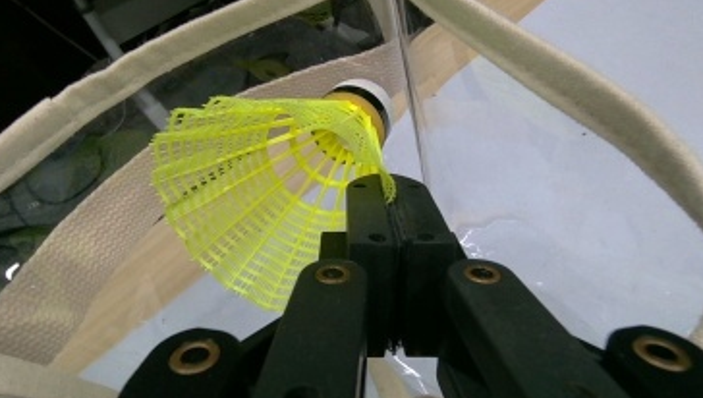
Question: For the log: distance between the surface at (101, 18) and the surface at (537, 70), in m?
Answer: They're about 1.501 meters apart.

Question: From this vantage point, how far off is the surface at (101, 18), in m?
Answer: Looks like 1.267 meters.

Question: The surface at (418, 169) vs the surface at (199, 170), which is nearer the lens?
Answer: That would be the surface at (199, 170).

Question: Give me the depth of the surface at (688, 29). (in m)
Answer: That's 0.396 meters.

